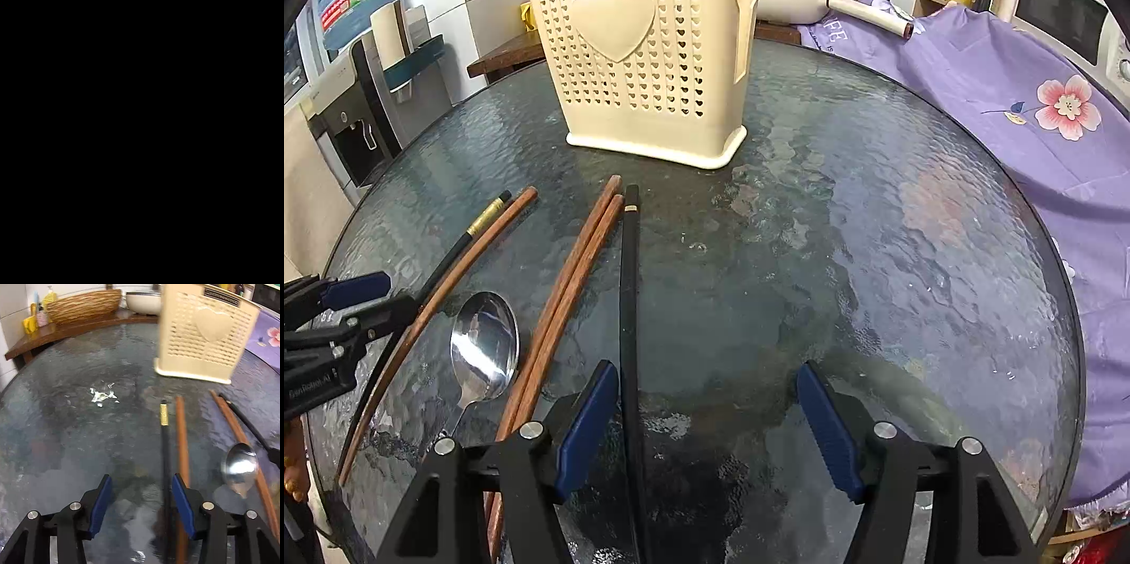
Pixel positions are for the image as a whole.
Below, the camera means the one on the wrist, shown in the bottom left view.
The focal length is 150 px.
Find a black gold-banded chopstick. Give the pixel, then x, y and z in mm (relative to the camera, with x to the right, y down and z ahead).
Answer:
(165, 459), at (24, 34, 141)

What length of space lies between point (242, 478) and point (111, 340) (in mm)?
391

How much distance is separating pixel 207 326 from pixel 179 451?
168mm

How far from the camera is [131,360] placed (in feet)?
0.872

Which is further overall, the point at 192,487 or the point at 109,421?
the point at 109,421

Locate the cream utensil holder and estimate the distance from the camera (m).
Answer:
[203, 335], 0.170 m

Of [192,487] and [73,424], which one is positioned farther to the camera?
[73,424]

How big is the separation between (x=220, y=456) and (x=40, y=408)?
24.0cm

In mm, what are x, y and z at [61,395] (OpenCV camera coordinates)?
(-117, -45, 203)

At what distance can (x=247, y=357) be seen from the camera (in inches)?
14.05

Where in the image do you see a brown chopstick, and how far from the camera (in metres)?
[182, 444], 0.149 metres

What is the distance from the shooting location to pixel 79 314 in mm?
490

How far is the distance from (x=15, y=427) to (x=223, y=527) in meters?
0.249

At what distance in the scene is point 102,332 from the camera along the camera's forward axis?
0.404 m

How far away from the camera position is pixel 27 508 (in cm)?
10.1

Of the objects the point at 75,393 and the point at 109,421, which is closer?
the point at 109,421

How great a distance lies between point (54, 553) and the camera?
0.258ft

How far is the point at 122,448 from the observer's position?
0.148m

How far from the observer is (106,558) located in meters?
0.082

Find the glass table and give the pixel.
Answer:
(57,432)

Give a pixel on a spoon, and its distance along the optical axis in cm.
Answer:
(240, 467), 11.3 cm

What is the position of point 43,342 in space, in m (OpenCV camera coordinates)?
(-0.410, -0.358, 0.483)
